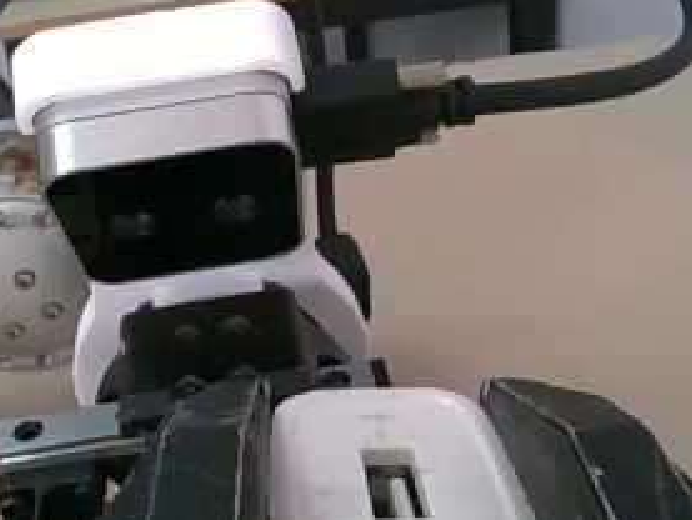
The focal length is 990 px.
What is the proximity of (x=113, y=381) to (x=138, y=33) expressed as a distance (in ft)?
0.25

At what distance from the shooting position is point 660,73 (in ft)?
0.69

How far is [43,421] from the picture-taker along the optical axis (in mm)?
187

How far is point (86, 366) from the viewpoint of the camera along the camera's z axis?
0.21 metres

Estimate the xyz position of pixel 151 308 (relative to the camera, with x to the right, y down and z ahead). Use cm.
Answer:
(-4.0, 1.0, 20.3)

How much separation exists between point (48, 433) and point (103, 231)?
41 millimetres

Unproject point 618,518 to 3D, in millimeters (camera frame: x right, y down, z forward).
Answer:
(19, 18, 69)

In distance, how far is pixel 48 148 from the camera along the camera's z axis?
0.526ft

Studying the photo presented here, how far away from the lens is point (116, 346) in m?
0.21

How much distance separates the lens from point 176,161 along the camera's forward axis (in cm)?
16.4

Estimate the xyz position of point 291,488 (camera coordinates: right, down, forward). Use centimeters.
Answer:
(-0.5, 1.9, 8.1)

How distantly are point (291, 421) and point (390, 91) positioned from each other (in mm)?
108

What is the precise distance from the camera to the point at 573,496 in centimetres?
7.4

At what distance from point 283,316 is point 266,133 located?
1.79 inches

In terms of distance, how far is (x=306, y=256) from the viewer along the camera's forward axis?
0.21 m

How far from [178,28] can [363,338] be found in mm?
86

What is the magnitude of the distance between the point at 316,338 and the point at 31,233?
0.08 m

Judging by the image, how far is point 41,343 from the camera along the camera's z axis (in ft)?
0.84
